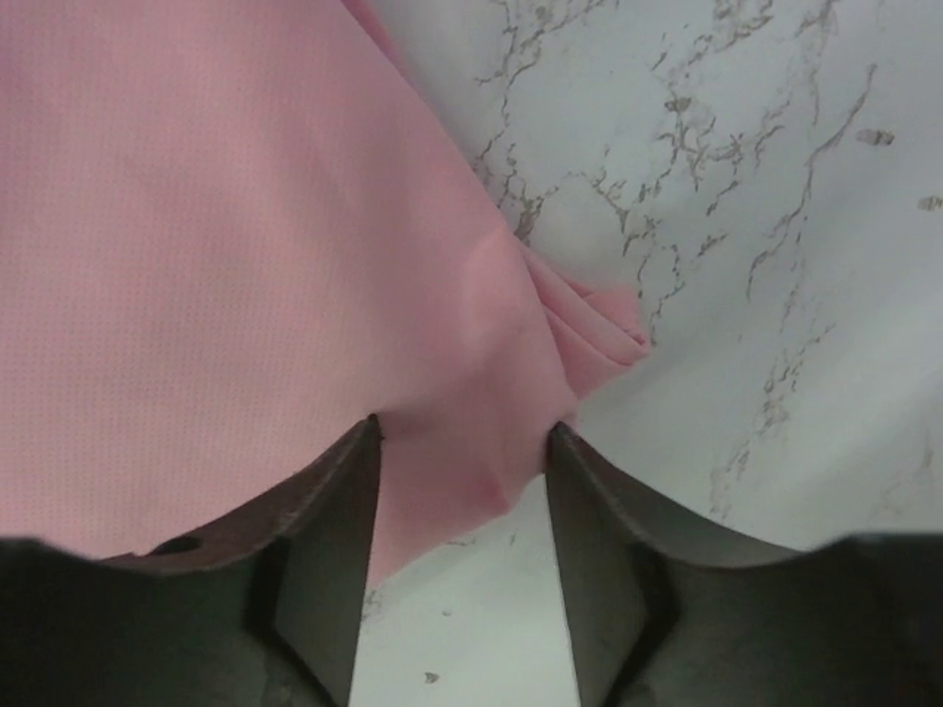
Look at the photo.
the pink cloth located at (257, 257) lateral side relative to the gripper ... left
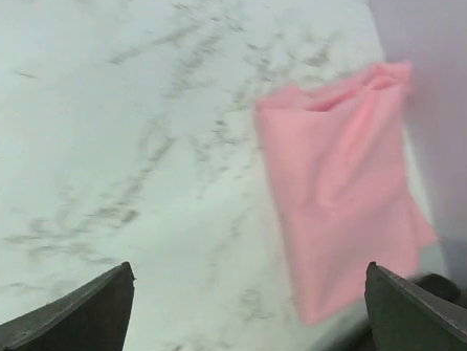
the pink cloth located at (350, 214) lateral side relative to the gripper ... right
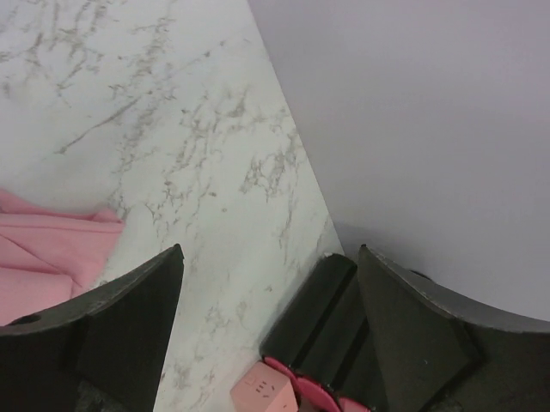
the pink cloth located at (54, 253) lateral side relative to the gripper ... left
